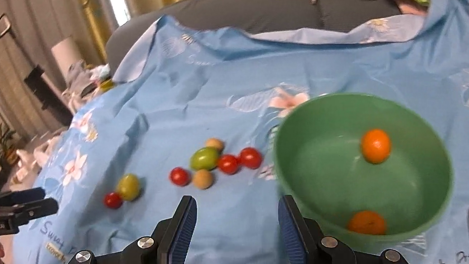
is a 62 mm opening between the fingers too small for the green fruit at <205, 158>?
A: No
B: Yes
A

Going from the green bowl at <321, 166> to the green fruit at <205, 158>, what are the camera-frame left/right, up/down and forward/back distances?
A: left by 156 mm, then up by 10 mm, then forward by 31 mm
B: right by 156 mm, then up by 10 mm, then forward by 31 mm
A

which direction does the small orange at <376, 145> need to be dragged to reach the green fruit at <205, 158>, right or left?
A: right
B: left
B

